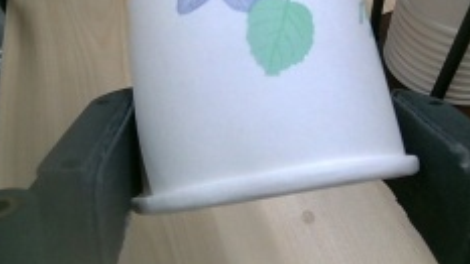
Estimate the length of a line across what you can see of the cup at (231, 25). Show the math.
Physical span ≈ 3.9 cm
Edge pixels: (130, 32), (364, 17)
Apparent span = sqrt((364 - 130)^2 + (32 - 17)^2) = 234 px
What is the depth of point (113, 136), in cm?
7.1
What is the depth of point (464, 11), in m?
0.20
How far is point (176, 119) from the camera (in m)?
0.06
